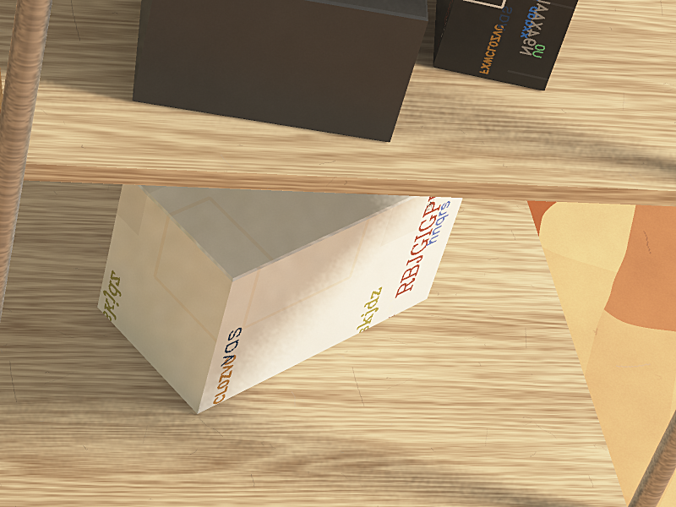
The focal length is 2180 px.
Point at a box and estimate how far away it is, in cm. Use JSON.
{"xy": [261, 276], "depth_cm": 83.0}
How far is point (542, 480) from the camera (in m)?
0.89
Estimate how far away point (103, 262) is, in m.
0.92
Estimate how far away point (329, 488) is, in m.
0.86
